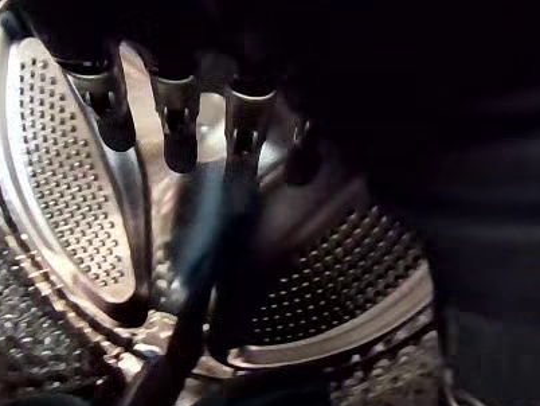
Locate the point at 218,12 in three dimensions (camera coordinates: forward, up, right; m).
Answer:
(0.062, 0.029, -0.008)

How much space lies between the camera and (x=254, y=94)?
0.117 m

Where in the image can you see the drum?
[62, 198]

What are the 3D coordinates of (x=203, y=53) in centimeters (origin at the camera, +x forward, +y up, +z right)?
(9.2, 3.4, -1.5)

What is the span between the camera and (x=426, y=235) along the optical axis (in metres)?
0.071

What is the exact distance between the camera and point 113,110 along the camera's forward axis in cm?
13.2

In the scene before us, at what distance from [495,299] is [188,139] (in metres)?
0.105

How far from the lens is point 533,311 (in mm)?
69

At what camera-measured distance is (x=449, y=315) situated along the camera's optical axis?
0.264 feet

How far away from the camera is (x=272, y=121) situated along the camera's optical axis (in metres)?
0.144

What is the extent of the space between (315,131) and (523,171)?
0.261 feet

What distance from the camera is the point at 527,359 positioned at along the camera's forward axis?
0.251 ft

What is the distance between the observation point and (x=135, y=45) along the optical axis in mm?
90
